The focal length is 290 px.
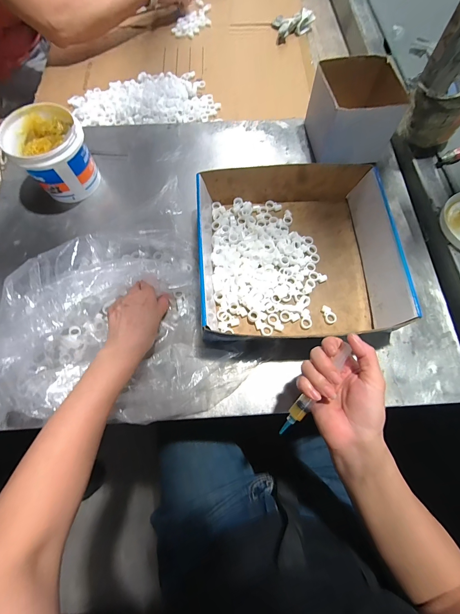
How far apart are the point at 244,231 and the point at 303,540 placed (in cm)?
45.7

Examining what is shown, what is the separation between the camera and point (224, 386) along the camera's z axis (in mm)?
425

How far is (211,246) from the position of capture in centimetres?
48.9

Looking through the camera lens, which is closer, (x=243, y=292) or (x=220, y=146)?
(x=243, y=292)

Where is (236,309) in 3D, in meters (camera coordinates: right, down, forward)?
(0.010, 0.004, 0.453)

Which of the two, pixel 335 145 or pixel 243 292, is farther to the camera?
pixel 335 145

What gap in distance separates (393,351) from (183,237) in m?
0.39

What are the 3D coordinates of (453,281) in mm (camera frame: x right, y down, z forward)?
(378, -43, 474)

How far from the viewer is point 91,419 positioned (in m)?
0.33

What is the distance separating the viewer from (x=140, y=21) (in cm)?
80.1

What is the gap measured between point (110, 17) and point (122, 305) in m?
0.75

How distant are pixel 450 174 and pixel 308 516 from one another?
65.7 centimetres

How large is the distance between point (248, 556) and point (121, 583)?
0.93 meters

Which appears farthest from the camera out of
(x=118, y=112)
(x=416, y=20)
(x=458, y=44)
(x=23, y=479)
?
(x=416, y=20)

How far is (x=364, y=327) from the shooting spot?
457 millimetres

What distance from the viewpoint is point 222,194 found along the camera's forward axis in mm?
518

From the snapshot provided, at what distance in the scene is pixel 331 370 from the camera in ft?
1.01

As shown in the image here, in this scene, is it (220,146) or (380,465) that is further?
(220,146)

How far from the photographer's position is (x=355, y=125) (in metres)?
0.49

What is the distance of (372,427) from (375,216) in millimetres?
338

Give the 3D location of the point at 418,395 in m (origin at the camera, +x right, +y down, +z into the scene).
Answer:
(0.282, 0.132, 0.425)

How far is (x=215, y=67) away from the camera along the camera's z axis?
0.76 metres

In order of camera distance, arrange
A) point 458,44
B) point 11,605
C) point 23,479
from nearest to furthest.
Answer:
point 11,605 → point 23,479 → point 458,44
